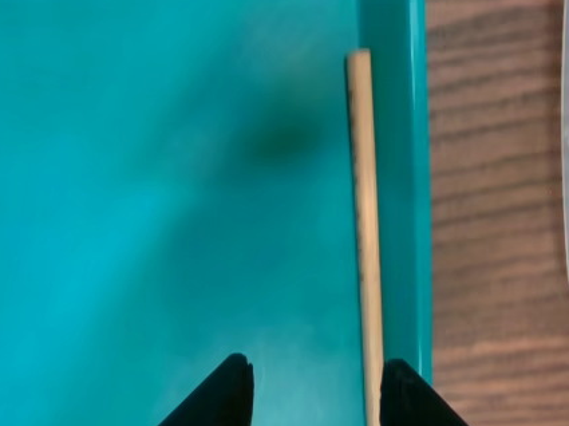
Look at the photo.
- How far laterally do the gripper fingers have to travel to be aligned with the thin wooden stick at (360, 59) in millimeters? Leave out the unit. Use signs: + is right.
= 14
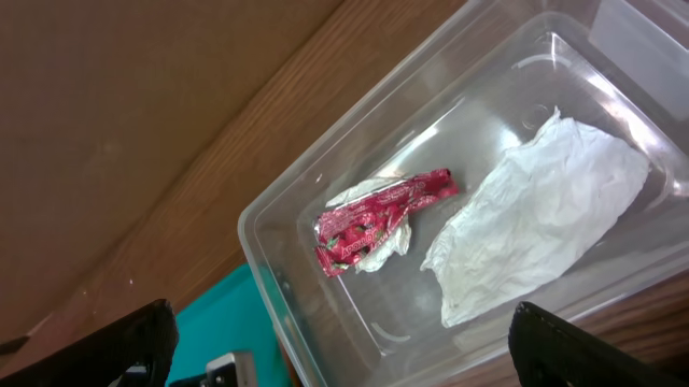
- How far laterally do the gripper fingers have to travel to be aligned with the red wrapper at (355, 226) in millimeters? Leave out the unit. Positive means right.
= 12
